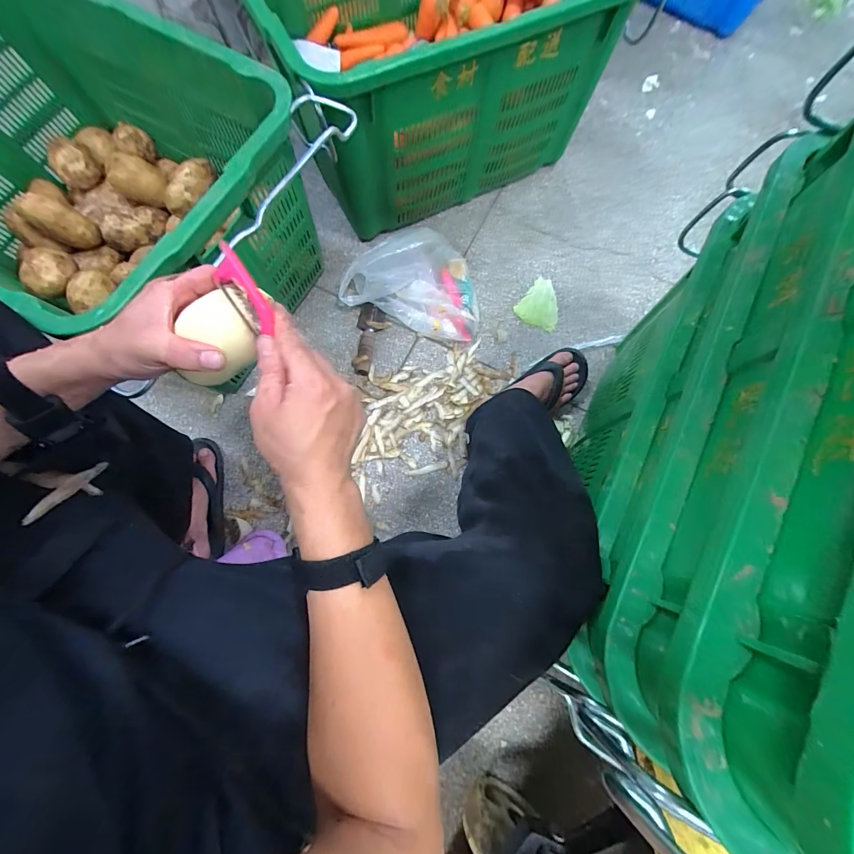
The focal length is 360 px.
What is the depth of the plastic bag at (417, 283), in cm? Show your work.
Edges: (338, 298), (475, 298)
True size ~ 31.5 cm
Size in the image = 475 - 338 = 137 px
Distance = focal length * true size / size in the image = 360 * 31.5 / 137 = 82.8 cm
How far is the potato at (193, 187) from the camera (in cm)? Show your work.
Edges: (208, 160), (166, 207)
True size ~ 12.3 cm
Size in the image = sqrt((208 - 166)**2 + (207 - 160)**2) = 63 px
Distance = focal length * true size / size in the image = 360 * 12.3 / 63 = 70.3 cm
